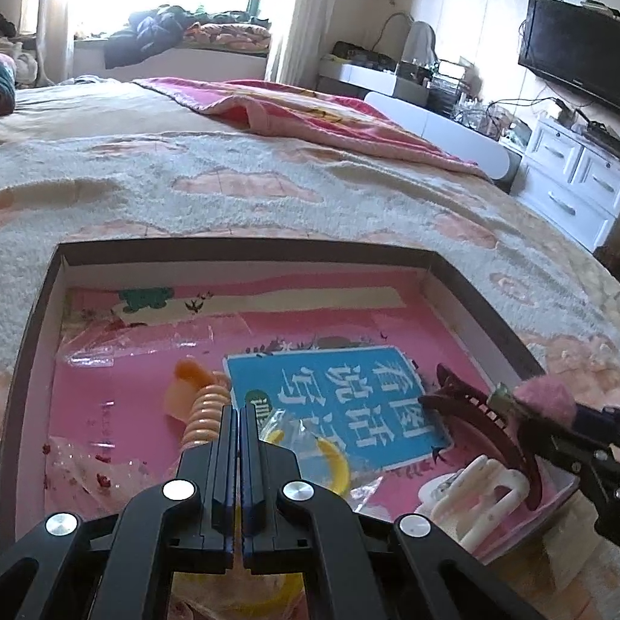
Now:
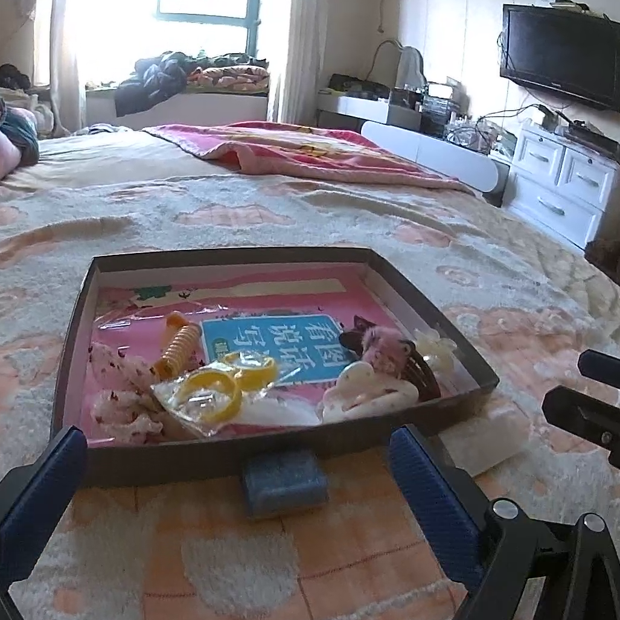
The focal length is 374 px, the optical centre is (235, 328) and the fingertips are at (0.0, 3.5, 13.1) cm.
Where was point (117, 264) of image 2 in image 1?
[94, 253]
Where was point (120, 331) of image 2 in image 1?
[99, 373]
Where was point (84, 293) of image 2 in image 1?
[44, 300]
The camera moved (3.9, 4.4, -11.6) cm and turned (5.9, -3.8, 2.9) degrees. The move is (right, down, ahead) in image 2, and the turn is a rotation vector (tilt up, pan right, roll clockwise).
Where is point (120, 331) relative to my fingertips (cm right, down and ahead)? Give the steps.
Same point in image 1: (99, 373)
Lens distortion: small
Corrected for the turn = (99, 373) rotated by (-5.9, 3.8, -2.9) degrees = (128, 418)
Shift in y = 418 - 331 = 87 px
Pixels from centre = 418 - 328 = 90 px
Depth = (focal length · move down - pixels from centre · move ahead) / shift = (374 · 4.4 - 90 · (-11.6)) / 87 = (1645.6 - (-1044)) / 87 = 2689.6 / 87 = 30.9 cm
Right of the camera ≈ -9.9 cm
Down from the camera ≈ 0.2 cm
Offset = (right, down, depth) - fingertips = (-9.9, 0.2, 30.9) - (0.0, 3.5, 13.1) = (-9.9, -3.3, 17.8) cm
Is that point where the fingertips would close? no
